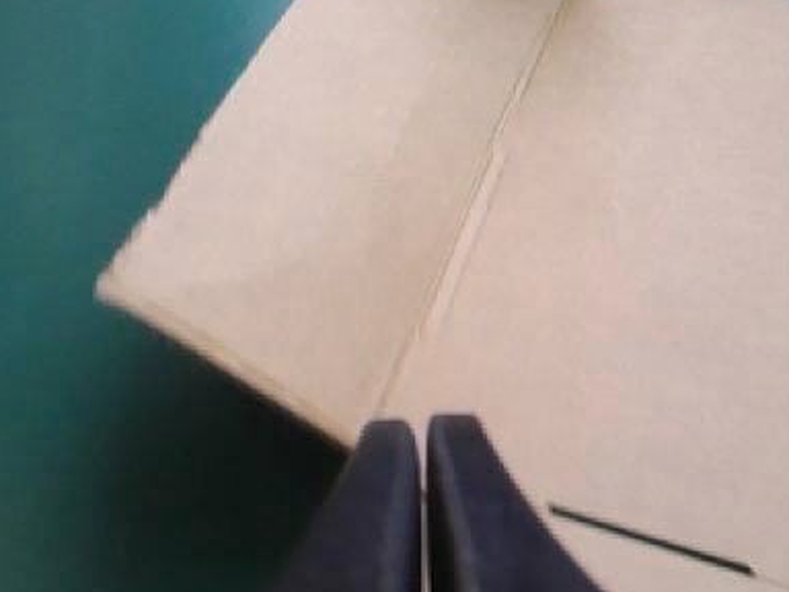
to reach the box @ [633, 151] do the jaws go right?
yes
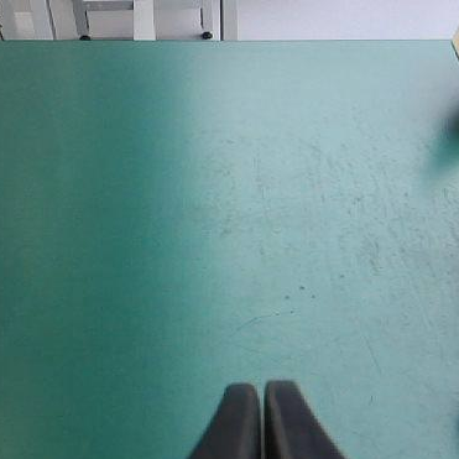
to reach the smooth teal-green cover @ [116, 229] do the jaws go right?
no
